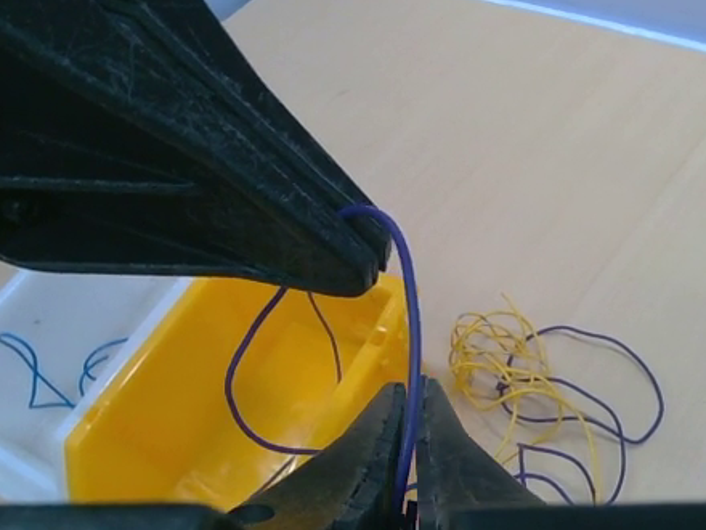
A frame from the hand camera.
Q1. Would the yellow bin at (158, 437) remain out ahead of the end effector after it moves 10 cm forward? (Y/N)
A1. N

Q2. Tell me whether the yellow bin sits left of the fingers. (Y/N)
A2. Y

